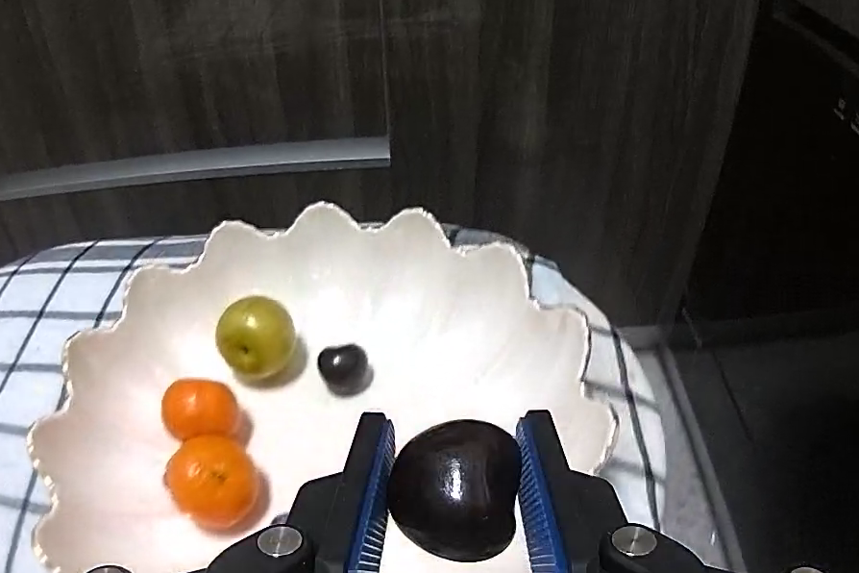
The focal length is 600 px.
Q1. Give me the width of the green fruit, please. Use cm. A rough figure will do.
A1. 5cm

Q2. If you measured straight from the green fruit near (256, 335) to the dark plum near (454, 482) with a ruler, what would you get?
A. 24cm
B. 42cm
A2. A.

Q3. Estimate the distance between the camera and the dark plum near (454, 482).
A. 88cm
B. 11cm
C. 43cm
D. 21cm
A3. B.

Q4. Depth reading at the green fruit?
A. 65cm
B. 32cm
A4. B.

